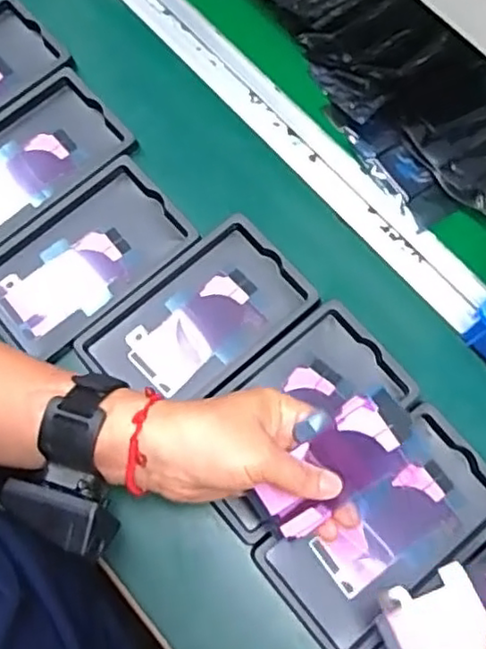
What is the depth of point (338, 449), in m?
0.393
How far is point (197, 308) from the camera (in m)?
0.479
